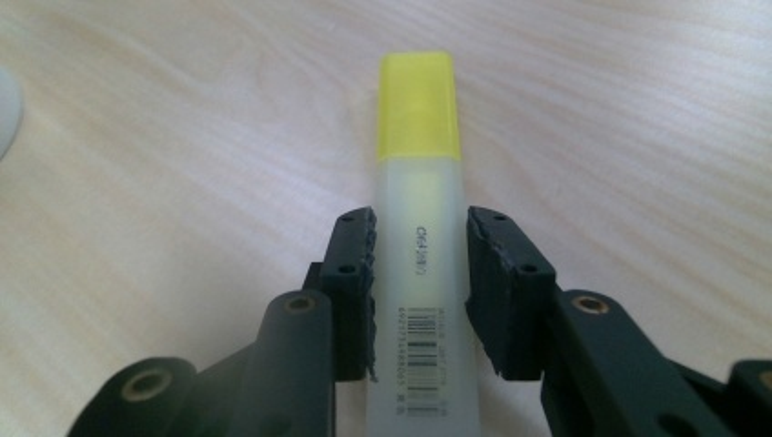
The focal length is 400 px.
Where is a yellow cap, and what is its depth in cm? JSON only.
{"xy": [416, 99], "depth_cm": 11.8}
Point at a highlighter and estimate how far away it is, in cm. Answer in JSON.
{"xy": [421, 386], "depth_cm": 7.9}
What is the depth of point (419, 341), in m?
0.083
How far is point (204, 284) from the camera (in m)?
0.113
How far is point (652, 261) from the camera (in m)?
0.113
